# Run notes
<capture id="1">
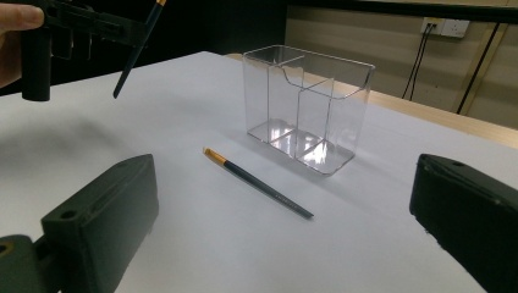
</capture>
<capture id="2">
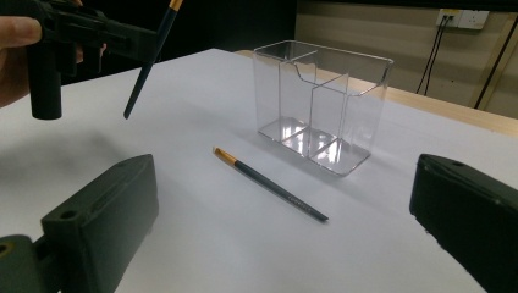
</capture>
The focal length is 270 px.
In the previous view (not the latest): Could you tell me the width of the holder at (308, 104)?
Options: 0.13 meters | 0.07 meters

0.13 meters

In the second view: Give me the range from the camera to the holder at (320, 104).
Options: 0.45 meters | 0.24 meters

0.24 meters

